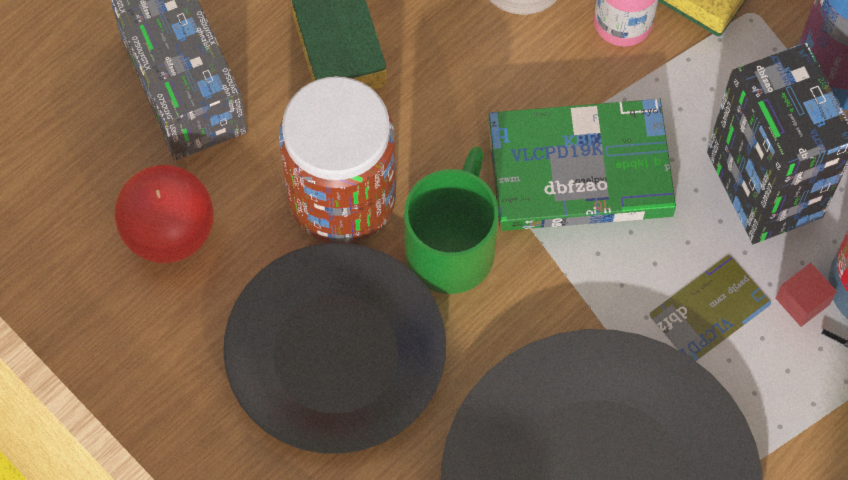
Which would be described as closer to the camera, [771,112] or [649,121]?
[771,112]

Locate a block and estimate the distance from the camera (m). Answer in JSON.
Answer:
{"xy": [805, 294], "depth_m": 1.701}

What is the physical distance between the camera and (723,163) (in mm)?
1746

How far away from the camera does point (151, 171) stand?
1705 millimetres

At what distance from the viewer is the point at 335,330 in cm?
172.0

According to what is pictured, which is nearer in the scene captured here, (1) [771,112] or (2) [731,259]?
(1) [771,112]

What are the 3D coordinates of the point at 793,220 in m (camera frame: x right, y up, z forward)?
(0.299, 0.016, 1.733)

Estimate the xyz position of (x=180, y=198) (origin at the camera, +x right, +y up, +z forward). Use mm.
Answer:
(-192, 33, 1690)

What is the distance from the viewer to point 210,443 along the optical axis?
5.543 feet

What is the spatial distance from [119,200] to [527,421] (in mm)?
368

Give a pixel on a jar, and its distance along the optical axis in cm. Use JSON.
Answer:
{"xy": [338, 160], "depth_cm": 162.3}

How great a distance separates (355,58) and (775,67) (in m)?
0.352

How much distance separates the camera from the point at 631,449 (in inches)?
66.24

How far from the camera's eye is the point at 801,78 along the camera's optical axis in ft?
5.358

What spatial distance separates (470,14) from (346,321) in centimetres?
29.7

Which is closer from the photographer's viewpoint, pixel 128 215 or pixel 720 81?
pixel 128 215

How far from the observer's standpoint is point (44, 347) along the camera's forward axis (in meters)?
1.719

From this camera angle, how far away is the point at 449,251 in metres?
1.745

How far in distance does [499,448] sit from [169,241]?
1.005 ft
